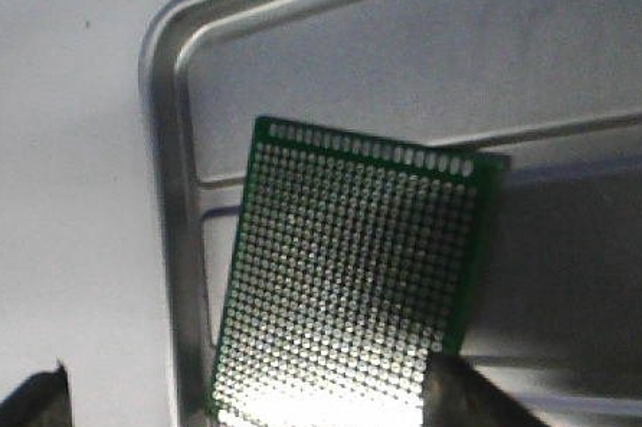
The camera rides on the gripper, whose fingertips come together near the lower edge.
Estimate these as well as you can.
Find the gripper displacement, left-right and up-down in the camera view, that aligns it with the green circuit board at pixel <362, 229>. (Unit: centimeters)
right: 2.6 / up: 1.5
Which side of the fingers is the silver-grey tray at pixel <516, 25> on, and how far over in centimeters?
right: 5.1
